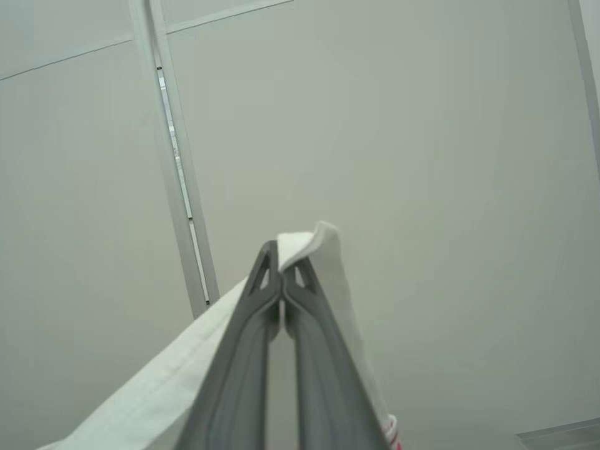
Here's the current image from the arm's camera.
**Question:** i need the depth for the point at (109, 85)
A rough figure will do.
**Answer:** 26 inches.

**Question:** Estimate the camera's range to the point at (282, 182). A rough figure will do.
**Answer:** 27 inches.

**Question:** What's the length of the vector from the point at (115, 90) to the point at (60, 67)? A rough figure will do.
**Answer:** 6 inches.

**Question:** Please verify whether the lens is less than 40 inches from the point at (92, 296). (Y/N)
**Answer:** Y.

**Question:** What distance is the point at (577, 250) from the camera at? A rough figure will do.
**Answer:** 29 inches.

